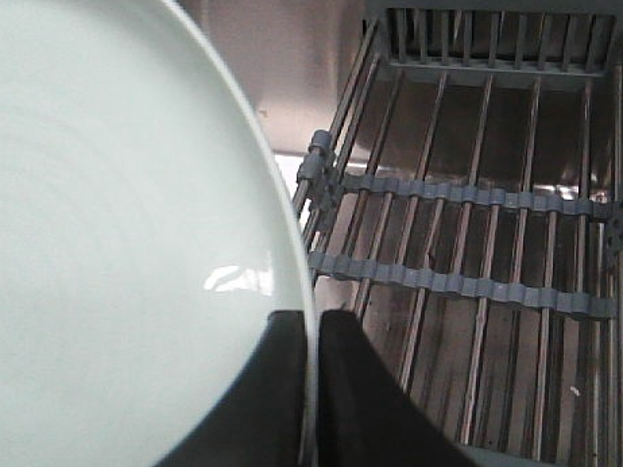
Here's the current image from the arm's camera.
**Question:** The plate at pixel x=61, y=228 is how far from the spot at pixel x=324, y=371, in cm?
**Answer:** 8.0 cm

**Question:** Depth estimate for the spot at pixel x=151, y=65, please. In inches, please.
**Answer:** 5.8 in

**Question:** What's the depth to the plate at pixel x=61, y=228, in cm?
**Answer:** 15.1 cm

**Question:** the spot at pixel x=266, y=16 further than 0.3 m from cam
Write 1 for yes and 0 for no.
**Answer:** 1

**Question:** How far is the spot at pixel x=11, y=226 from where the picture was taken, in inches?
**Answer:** 6.1 in

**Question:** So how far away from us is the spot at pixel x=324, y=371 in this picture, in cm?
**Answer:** 10.1 cm

